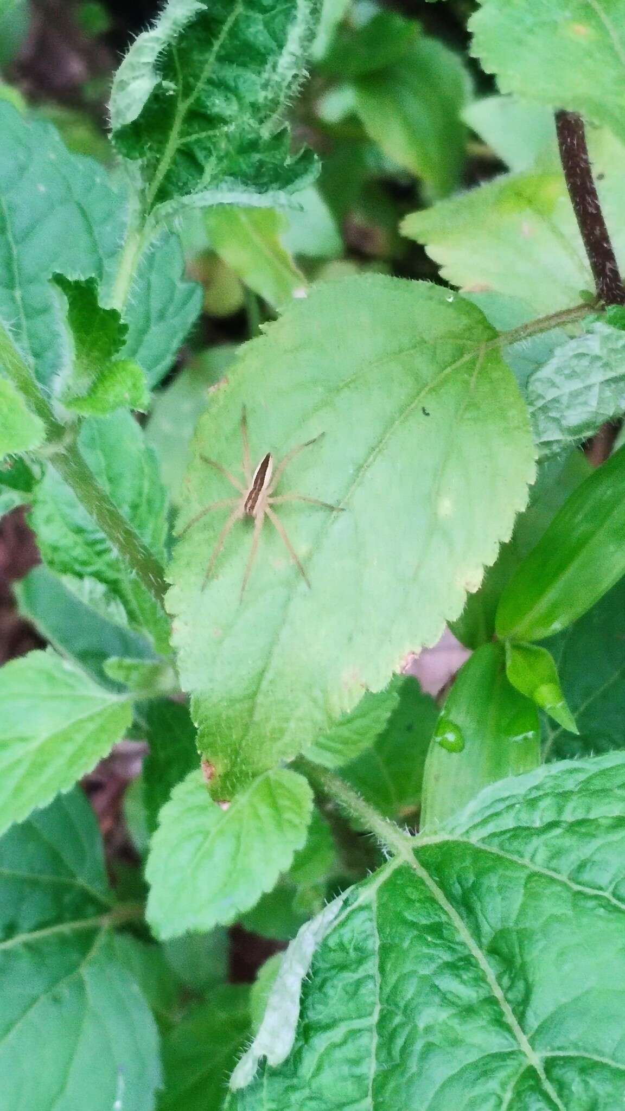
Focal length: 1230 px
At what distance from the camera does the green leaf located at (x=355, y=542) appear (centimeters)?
Approximately 16.3 centimeters.
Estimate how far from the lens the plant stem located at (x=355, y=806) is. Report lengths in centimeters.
Looks like 20.1 centimeters.
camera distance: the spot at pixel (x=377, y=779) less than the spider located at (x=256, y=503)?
No.
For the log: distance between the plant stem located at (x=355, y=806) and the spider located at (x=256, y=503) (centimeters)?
Close to 6.1 centimeters.
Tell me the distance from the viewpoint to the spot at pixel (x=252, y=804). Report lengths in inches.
Close to 7.6 inches.
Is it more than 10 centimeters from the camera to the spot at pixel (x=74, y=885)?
Yes.
